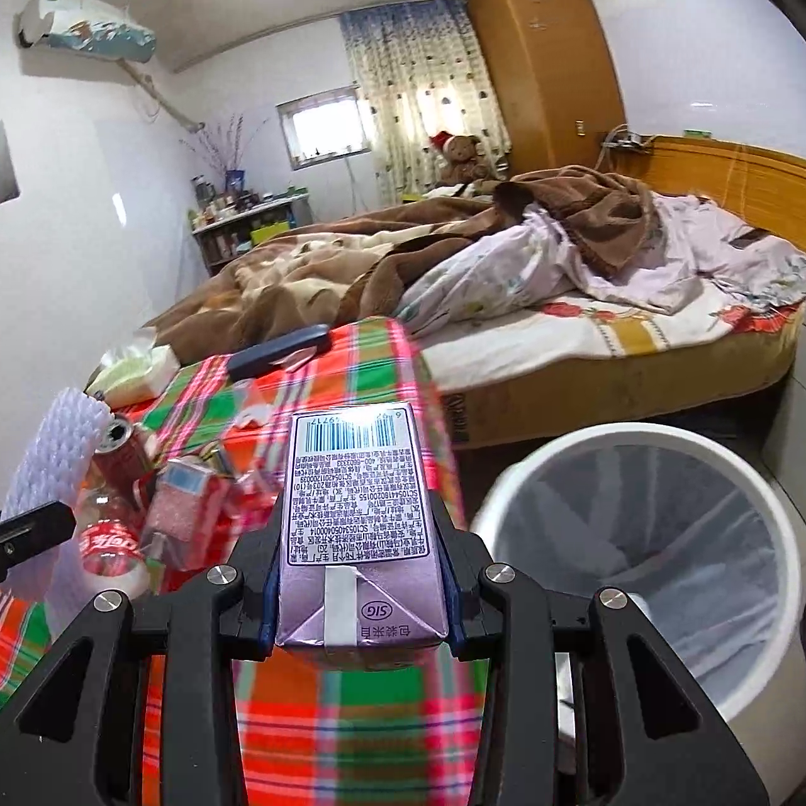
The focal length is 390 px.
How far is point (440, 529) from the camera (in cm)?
9.3
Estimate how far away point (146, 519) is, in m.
0.22
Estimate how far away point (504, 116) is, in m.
1.81
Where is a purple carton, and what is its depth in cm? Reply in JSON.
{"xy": [362, 594], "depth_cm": 7.6}
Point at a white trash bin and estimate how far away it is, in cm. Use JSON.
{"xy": [645, 509], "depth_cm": 25.9}
